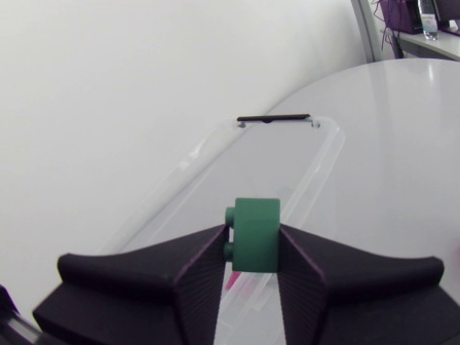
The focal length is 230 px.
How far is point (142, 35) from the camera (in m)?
0.43
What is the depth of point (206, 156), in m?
0.62
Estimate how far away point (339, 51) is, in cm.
98.3
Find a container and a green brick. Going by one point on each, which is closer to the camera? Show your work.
Container: at (285, 154), depth ~ 51.9 cm
Green brick: at (257, 235), depth ~ 9.9 cm
Compare the depths: 9.9 < 51.9
Answer: green brick
